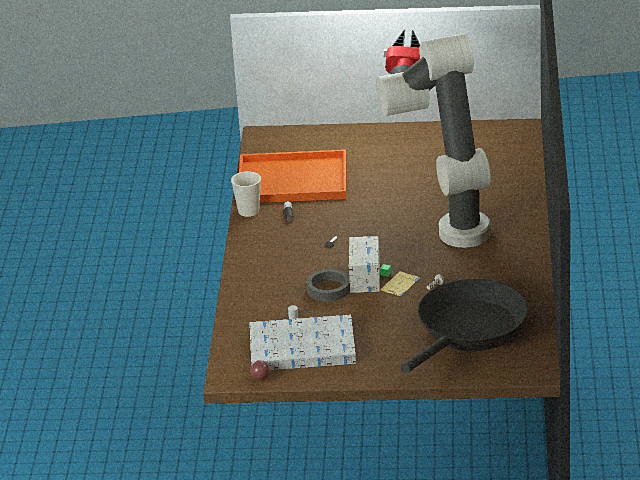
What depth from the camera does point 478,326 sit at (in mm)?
5017

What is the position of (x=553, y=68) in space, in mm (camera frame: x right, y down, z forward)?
(516, -379, 5084)

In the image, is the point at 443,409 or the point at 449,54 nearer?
the point at 449,54

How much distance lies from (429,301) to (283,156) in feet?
2.542

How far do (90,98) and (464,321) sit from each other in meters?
2.815

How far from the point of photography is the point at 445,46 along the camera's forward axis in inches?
203.30

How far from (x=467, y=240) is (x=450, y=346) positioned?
405 millimetres

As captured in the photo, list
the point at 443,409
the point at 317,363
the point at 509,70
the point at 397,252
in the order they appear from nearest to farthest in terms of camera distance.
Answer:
1. the point at 317,363
2. the point at 397,252
3. the point at 509,70
4. the point at 443,409

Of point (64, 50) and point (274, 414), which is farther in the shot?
point (64, 50)

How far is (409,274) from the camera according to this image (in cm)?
521.4

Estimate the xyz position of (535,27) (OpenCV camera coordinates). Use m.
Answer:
(0.529, -0.522, 5.656)

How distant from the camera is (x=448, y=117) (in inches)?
204.69

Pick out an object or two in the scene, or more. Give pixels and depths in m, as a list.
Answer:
- pan (469, 317): 5.048 m
- ball (260, 370): 4.871 m

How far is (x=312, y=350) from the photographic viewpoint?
4.939 meters

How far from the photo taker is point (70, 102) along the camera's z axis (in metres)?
7.561

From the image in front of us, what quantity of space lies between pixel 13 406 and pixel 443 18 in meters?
1.626

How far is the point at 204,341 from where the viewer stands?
646.8cm

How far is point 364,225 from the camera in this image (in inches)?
212.78
